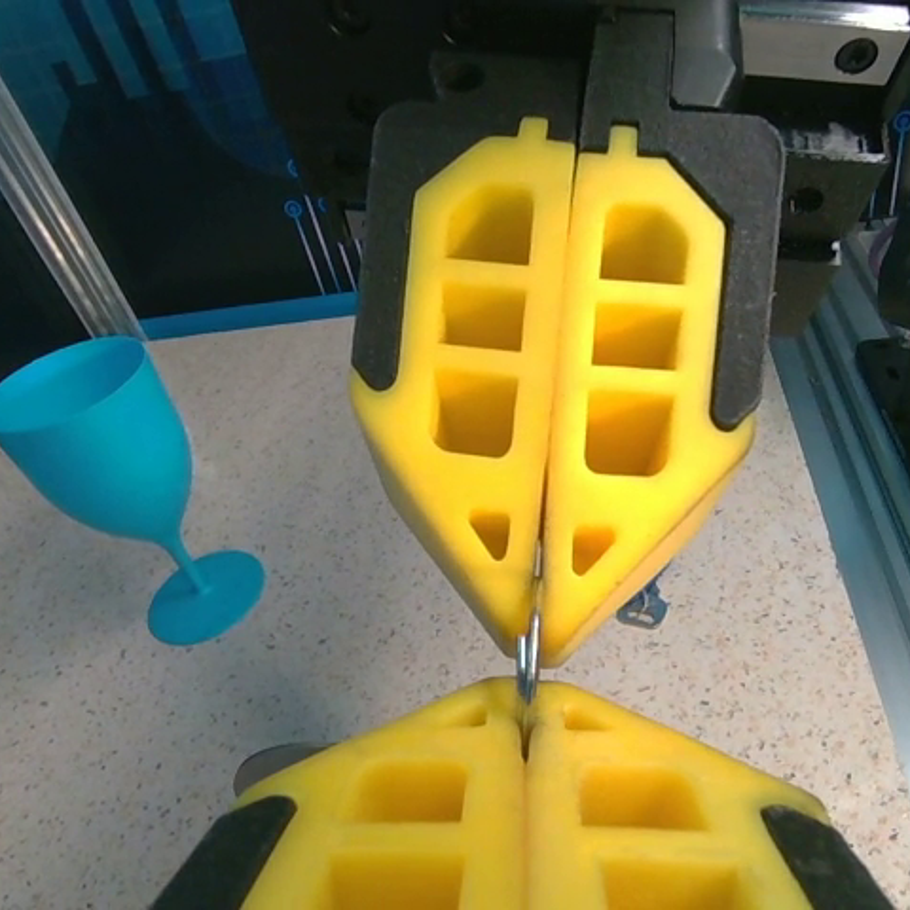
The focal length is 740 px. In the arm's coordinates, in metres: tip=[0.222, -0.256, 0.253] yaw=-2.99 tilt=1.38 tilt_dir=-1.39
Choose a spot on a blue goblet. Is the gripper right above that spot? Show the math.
Blue goblet: at (86, 418)
Spot straight below the gripper: (527, 725)
Error right in the picture ≈ -0.217 m
Error up in the picture ≈ 0.218 m
Picture right, in the arm's axes = (cos(yaw), sin(yaw)) = (cos(-2.99), sin(-2.99)) = (-0.989, -0.151)
Picture up, in the arm's axes = (-sin(yaw), cos(yaw)) = (0.151, -0.989)
Move = error right × picture right + error up × picture up = -0.217 × (-0.989, -0.151) + 0.218 × (0.151, -0.989) = (0.248, -0.183) m
New position = tip + move = (0.222, -0.256) + (0.248, -0.183) = (0.470, -0.439) m
Length of the move = √(0.248² + (-0.183)²) = 0.308 m
Lined up (within 0.02 m)? 0.308 ≥ 0.02, so no
